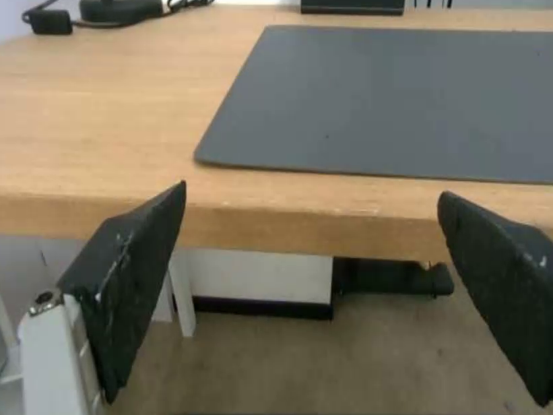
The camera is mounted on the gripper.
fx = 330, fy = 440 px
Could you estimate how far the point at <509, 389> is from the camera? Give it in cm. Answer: It's 95 cm away.
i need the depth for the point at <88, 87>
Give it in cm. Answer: About 34 cm from the camera.
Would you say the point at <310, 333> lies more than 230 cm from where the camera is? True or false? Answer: false
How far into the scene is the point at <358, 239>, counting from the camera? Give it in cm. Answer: Maybe 20 cm.
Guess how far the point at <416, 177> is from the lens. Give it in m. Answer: Roughly 0.21 m from the viewpoint.
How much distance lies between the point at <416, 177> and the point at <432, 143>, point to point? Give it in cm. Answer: Estimated: 4 cm.
